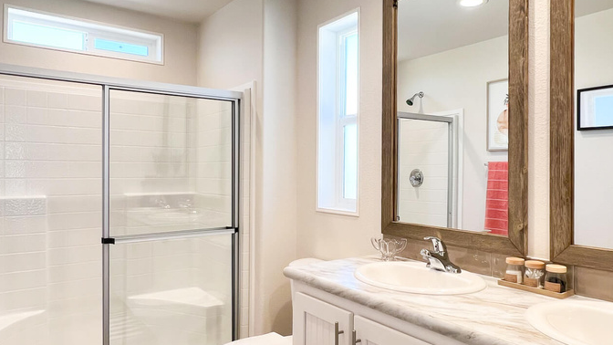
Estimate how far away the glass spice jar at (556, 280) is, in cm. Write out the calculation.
Edges: (555, 263), (555, 292)
Real size ≈ 9.5 cm
Size in pixels = 292 − 263 = 29 px
Focal length ≈ 450 px
Depth = focal length × real size ÷ size in pixels = 450 × 9.5 ÷ 29 = 147.4 cm
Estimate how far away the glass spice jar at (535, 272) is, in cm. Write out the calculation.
Edges: (534, 259), (534, 287)
Real size ≈ 9.6 cm
Size in pixels = 287 − 259 = 28 px
Depth = focal length × real size ÷ size in pixels = 450 × 9.6 ÷ 28 = 154.3 cm
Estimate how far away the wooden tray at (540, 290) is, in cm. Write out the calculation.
Edges: (497, 283), (573, 295)
Real size ≈ 25.5 cm
Size in pixels = √((573 − 497)² + (295 − 283)²) = 77 px
Depth = focal length × real size ÷ size in pixels = 450 × 25.5 ÷ 77 = 149.0 cm
